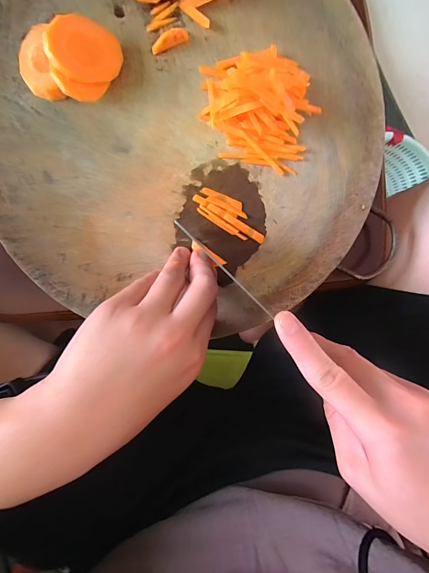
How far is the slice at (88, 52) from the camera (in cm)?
22.4
